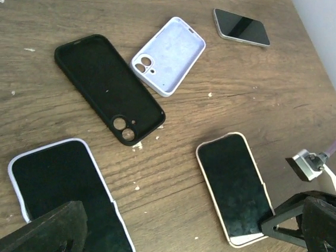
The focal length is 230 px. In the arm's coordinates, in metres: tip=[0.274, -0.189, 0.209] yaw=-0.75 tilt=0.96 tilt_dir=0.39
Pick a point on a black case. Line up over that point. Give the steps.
Black case: pixel (110, 88)
Where the gripper would land: (104, 224)
Gap right in the picture ≈ -0.013 m, after correcting for the viewing angle (in raw pixels, the point is right of the landing spot)
Gap up in the picture ≈ 0.165 m
Picture right, in the arm's axes = (cos(yaw), sin(yaw)) = (cos(-0.75), sin(-0.75)) = (0.732, -0.682)
Picture up, in the arm's axes = (-sin(yaw), cos(yaw)) = (0.682, 0.732)
Move = gap right × picture right + gap up × picture up = -0.013 × (0.732, -0.682) + 0.165 × (0.682, 0.732) = (0.103, 0.130) m
New position = tip + move = (0.274, -0.189) + (0.103, 0.130) = (0.377, -0.059) m
Distance to move = √(0.103² + 0.130²) = 0.166 m
Lined up already (within 0.02 m)? 0.166 ≥ 0.02, so no
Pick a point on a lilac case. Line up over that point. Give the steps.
Lilac case: pixel (169, 54)
Where the gripper would land: (104, 224)
Gap right in the picture ≈ 0.069 m
Gap up in the picture ≈ 0.257 m
Picture right, in the arm's axes = (cos(yaw), sin(yaw)) = (cos(-0.75), sin(-0.75)) = (0.732, -0.682)
Picture up, in the arm's axes = (-sin(yaw), cos(yaw)) = (0.682, 0.732)
Move = gap right × picture right + gap up × picture up = 0.069 × (0.732, -0.682) + 0.257 × (0.682, 0.732) = (0.226, 0.141) m
New position = tip + move = (0.274, -0.189) + (0.226, 0.141) = (0.500, -0.048) m
Distance to move = √(0.226² + 0.141²) = 0.266 m
Lined up already (within 0.02 m)? 0.266 ≥ 0.02, so no
